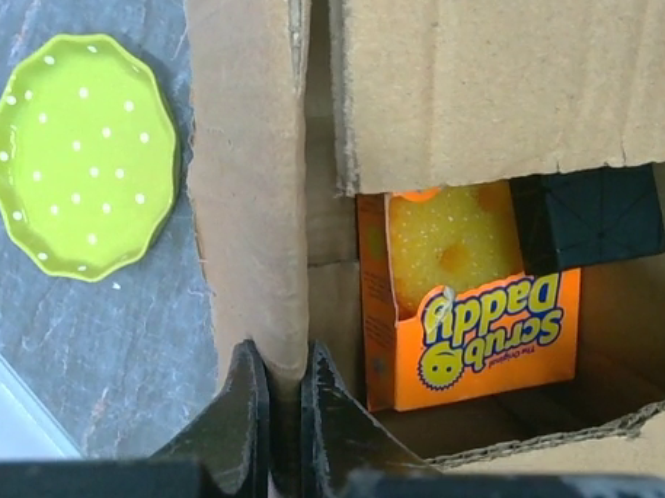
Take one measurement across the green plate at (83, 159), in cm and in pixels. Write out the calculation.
Actual size: about 19.3 cm
Edges: (84, 35), (84, 280)
Size in pixels = 280 - 35 = 245 px
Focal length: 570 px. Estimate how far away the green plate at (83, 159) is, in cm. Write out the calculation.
Distance from the camera = focal length * actual size / size in pixels = 570 * 19.3 / 245 = 44.9 cm
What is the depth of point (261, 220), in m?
0.116
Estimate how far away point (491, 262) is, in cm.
26.5
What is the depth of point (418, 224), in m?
0.265
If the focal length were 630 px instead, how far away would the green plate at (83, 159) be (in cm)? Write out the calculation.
Distance from the camera = focal length * actual size / size in pixels = 630 * 19.3 / 245 = 49.6 cm
